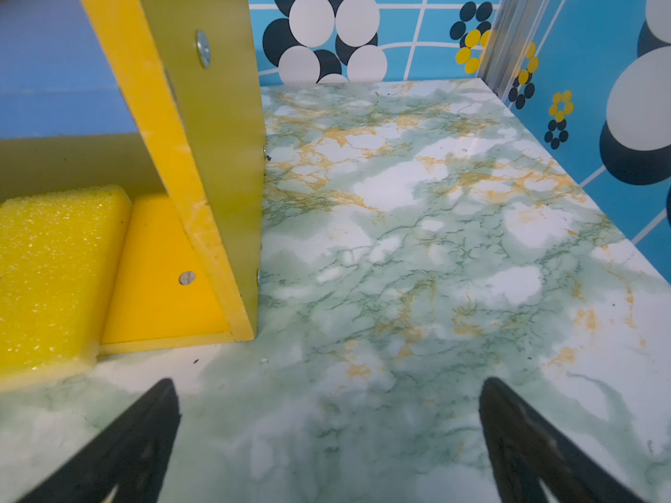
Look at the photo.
[INFO] fingertips to the yellow sponge @ (16, 329) along approach axis: 49 mm
[INFO] the yellow sponge @ (16, 329) side relative to gripper (left/right): Left
